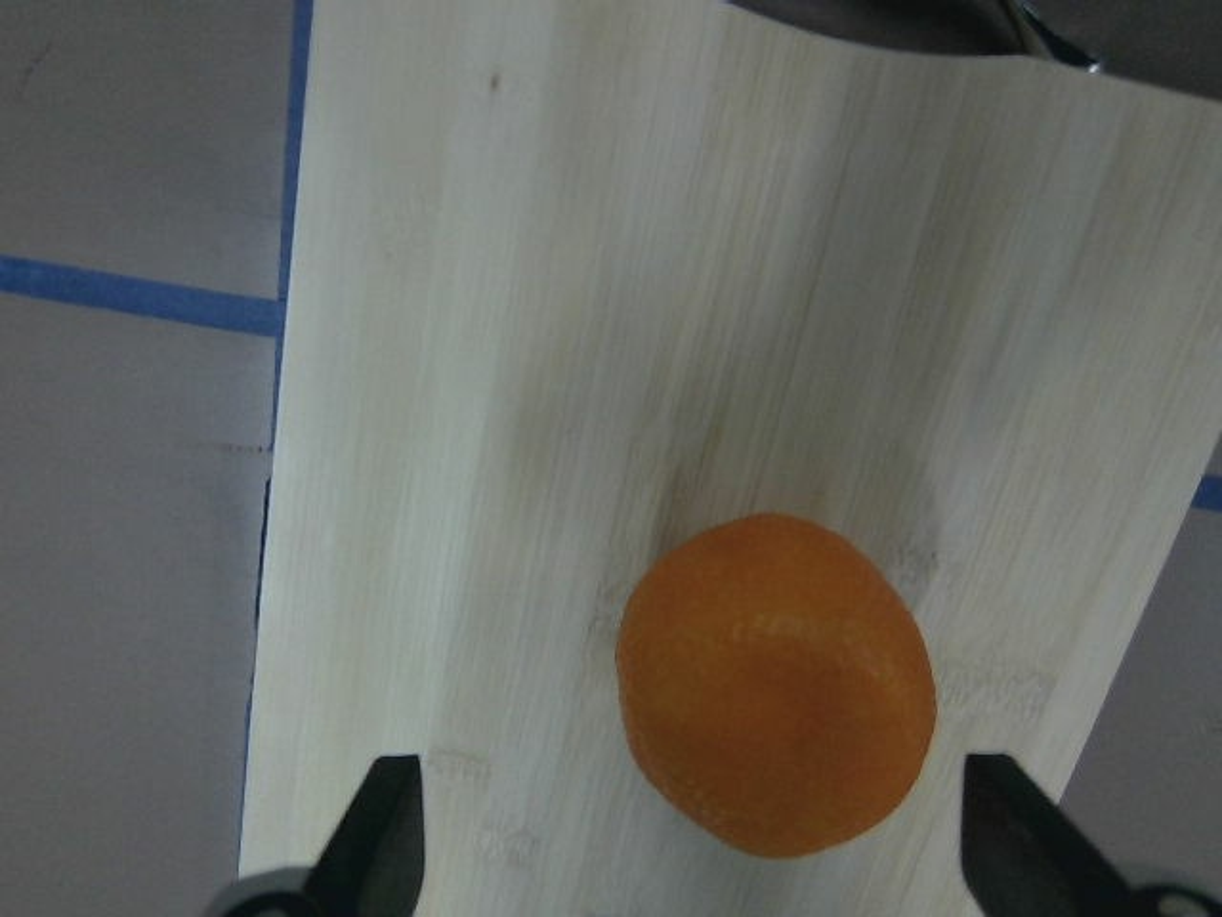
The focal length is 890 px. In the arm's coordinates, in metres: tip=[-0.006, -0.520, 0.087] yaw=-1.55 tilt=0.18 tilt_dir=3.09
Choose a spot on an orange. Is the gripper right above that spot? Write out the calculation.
Orange: pixel (778, 705)
Where the gripper would land: (678, 711)
Offset right in the picture ≈ 0.020 m
Offset up in the picture ≈ 0.003 m
Picture right, in the arm's axes = (cos(yaw), sin(yaw)) = (cos(-1.55), sin(-1.55)) = (0.021, -1.000)
Picture up, in the arm's axes = (-sin(yaw), cos(yaw)) = (1.000, 0.021)
Move = offset right × picture right + offset up × picture up = 0.020 × (0.021, -1.000) + 0.003 × (1.000, 0.021) = (0.003, -0.020) m
New position = tip + move = (-0.006, -0.520) + (0.003, -0.020) = (-0.003, -0.540) m
Length of the move = √(0.003² + (-0.020)²) = 0.02022 m
Lined up (within 0.02 m)? 0.02022 ≥ 0.02, so no
